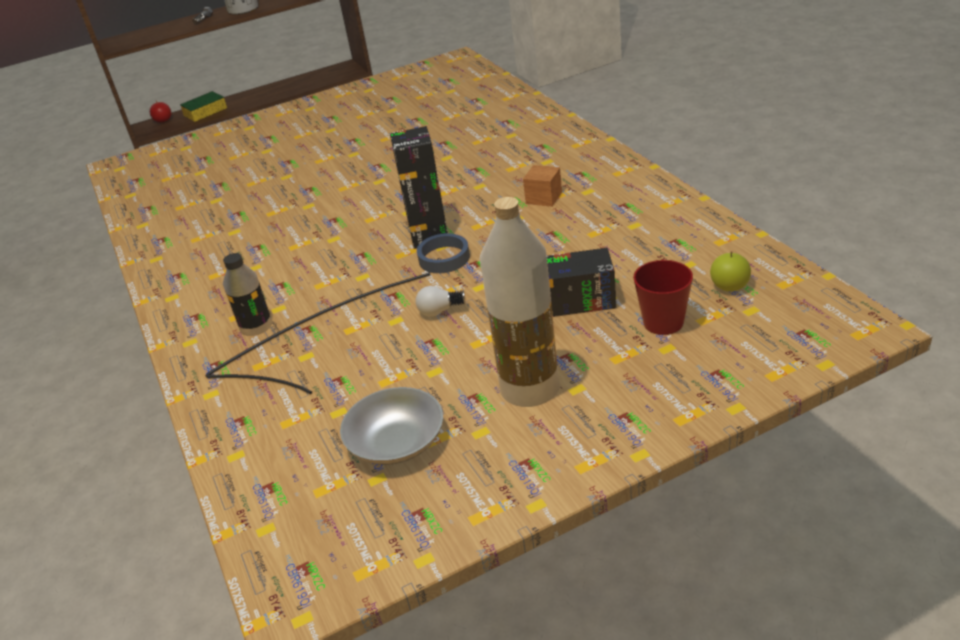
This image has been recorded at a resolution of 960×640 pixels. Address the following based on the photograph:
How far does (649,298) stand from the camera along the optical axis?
134.5 centimetres

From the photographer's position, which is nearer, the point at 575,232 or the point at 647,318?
the point at 647,318

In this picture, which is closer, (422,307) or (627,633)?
(422,307)

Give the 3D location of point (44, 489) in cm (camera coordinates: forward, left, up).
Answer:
(228.9, 109.5, -42.6)

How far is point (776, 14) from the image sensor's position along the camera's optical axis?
163.83 inches

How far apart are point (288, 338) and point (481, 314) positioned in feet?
1.058

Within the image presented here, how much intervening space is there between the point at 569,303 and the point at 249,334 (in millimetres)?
536

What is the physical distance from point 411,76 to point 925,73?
7.325 ft

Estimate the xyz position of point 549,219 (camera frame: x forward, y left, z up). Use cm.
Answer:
(170.0, -13.0, 18.8)

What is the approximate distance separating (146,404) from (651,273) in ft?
5.397

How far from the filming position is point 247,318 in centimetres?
150.4

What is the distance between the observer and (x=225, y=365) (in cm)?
146.9

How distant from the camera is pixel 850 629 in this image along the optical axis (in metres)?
1.705

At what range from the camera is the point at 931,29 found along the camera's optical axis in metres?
3.810

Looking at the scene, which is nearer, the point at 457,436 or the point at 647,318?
the point at 457,436

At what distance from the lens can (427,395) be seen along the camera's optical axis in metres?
1.295

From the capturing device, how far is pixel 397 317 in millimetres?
1516
